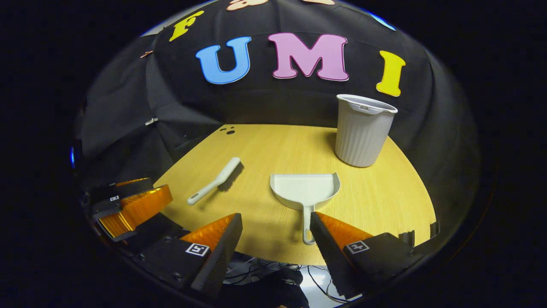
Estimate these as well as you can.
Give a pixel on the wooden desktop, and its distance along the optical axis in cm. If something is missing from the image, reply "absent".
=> (384, 201), 27.9 centimeters
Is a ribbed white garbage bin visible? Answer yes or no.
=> yes
